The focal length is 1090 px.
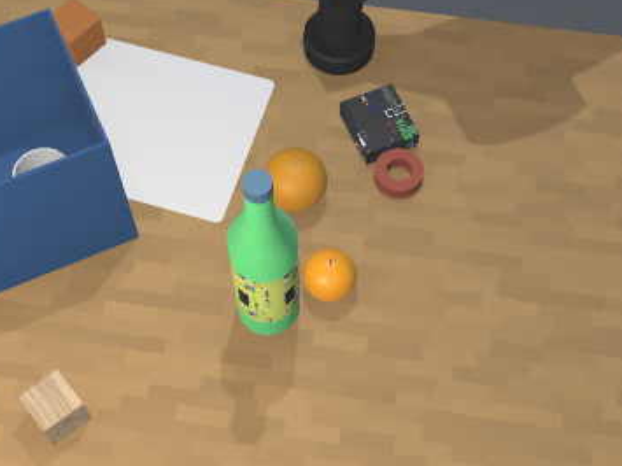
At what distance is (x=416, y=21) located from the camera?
1.532 metres

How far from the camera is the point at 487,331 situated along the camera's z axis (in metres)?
1.318

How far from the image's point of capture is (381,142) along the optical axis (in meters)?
1.407

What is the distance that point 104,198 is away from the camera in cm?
126.9

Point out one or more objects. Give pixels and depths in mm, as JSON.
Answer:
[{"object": "cube", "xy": [79, 30], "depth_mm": 1459}, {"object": "box", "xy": [379, 123], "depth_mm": 1421}]

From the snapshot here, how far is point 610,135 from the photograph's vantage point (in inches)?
56.93

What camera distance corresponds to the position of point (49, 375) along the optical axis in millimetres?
1235
